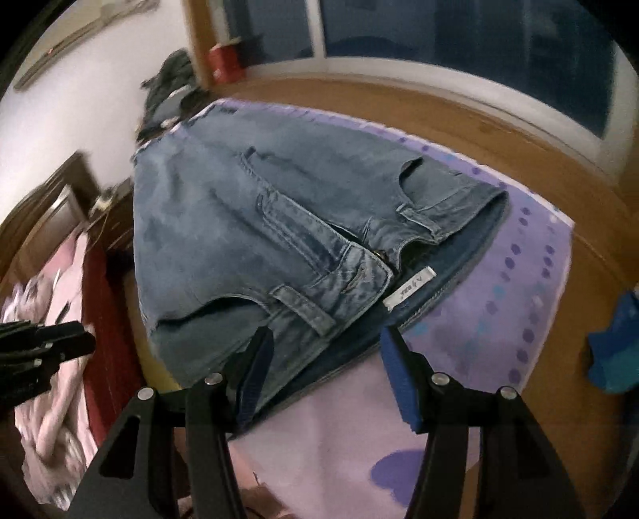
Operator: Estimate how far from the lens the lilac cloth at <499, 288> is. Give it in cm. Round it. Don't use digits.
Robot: Seventeen centimetres
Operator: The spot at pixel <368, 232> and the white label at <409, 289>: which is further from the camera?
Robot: The spot at pixel <368, 232>
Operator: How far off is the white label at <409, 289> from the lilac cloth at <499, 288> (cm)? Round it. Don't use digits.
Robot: Nine centimetres
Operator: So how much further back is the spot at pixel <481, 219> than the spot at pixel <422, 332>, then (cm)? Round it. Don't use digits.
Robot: Five centimetres
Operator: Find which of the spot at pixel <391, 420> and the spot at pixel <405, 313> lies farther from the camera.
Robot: The spot at pixel <405, 313>
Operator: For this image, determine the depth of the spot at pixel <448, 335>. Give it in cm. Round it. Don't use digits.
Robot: Sixteen centimetres
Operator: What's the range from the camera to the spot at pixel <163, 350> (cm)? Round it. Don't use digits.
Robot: Seventeen centimetres
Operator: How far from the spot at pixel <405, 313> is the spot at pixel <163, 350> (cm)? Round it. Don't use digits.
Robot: Twenty centimetres
